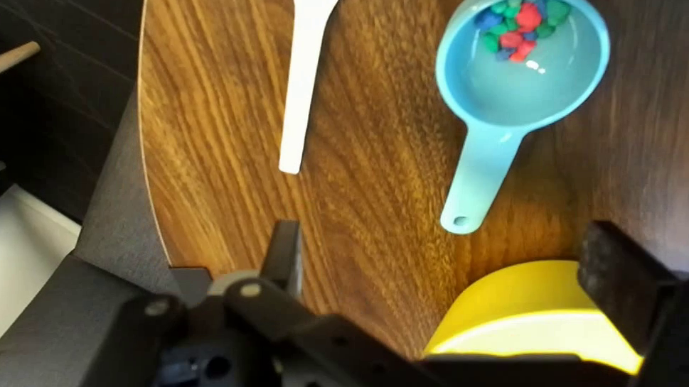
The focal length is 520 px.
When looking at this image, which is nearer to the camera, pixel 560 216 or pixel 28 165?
pixel 560 216

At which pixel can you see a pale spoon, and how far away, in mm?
(307, 49), 232 mm

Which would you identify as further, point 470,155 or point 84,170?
point 84,170

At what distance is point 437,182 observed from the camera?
0.917 ft

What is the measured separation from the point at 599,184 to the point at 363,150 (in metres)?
0.122

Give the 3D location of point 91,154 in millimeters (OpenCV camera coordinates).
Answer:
(-840, -130, 1725)

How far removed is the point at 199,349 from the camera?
11.0 cm

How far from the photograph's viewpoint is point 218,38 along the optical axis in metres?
0.245

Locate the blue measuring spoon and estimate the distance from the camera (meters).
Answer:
(509,95), 0.229 meters

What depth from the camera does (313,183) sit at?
0.952 ft

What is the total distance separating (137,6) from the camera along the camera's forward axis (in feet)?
4.450

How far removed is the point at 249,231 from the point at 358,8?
154 millimetres

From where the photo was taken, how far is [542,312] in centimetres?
24.1

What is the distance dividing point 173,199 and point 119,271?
1.229 metres

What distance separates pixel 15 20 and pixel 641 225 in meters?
1.657

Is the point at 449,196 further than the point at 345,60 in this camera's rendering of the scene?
Yes

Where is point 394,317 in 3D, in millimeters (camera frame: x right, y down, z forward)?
(33, 83, 350)

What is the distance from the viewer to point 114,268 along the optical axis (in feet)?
4.625

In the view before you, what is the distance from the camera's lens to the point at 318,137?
0.271 metres
